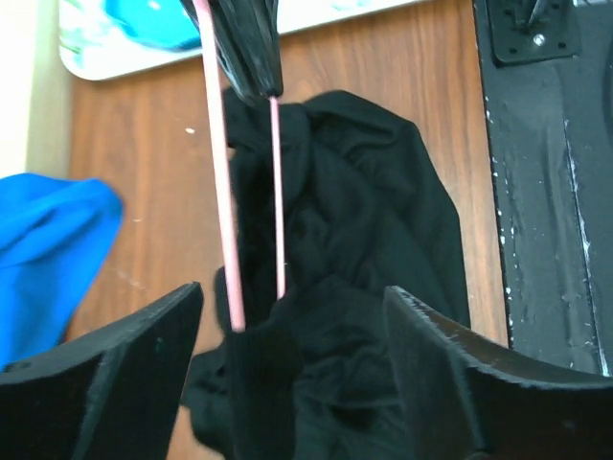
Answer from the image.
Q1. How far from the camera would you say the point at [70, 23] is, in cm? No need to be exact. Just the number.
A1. 42

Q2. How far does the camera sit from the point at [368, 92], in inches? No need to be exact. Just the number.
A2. 14

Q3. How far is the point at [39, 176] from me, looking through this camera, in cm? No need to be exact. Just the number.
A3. 35

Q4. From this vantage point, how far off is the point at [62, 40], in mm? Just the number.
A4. 410

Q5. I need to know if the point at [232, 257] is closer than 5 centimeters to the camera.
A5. Nope.

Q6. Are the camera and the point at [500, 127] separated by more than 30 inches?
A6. Nope.

